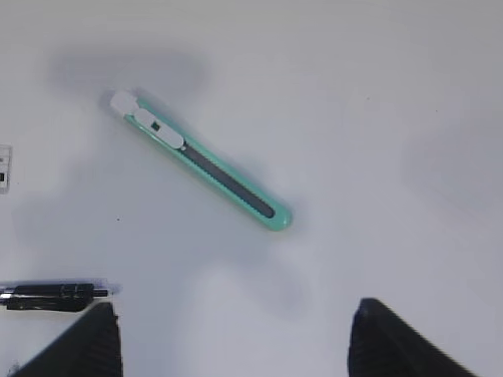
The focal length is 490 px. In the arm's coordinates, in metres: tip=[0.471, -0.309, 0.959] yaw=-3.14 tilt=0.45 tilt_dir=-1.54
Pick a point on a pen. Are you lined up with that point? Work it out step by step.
Pen: pixel (69, 298)
Going straight down, the gripper lands at: (231, 261)
Gap right in the picture: about -0.091 m
Gap up in the picture: about -0.019 m
Picture right, in the arm's axes = (cos(yaw), sin(yaw)) = (cos(-3.14), sin(-3.14)) = (-1.000, -0.002)
Picture up, in the arm's axes = (-sin(yaw), cos(yaw)) = (0.002, -1.000)
Move = gap right * picture right + gap up * picture up = -0.091 * (-1.000, -0.002) + (-0.019) * (0.002, -1.000) = (0.091, 0.019) m
Target = tip + move = (0.471, -0.309) + (0.091, 0.019) = (0.562, -0.290) m
Length of the move = sqrt(0.091^2 + 0.019^2) = 0.093 m
Lined up (within 0.02 m)? 0.093 >= 0.02, so no
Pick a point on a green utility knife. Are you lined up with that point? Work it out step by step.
Green utility knife: pixel (136, 110)
Going straight down, the gripper lands at: (231, 261)
Gap right in the picture: about -0.055 m
Gap up in the picture: about 0.090 m
Picture right, in the arm's axes = (cos(yaw), sin(yaw)) = (cos(-3.14), sin(-3.14)) = (-1.000, -0.002)
Picture up, in the arm's axes = (-sin(yaw), cos(yaw)) = (0.002, -1.000)
Move = gap right * picture right + gap up * picture up = -0.055 * (-1.000, -0.002) + 0.090 * (0.002, -1.000) = (0.055, -0.090) m
Target = tip + move = (0.471, -0.309) + (0.055, -0.090) = (0.526, -0.399) m
Length of the move = sqrt(0.055^2 + (-0.090)^2) = 0.105 m
Lined up (within 0.02 m)? 0.105 >= 0.02, so no
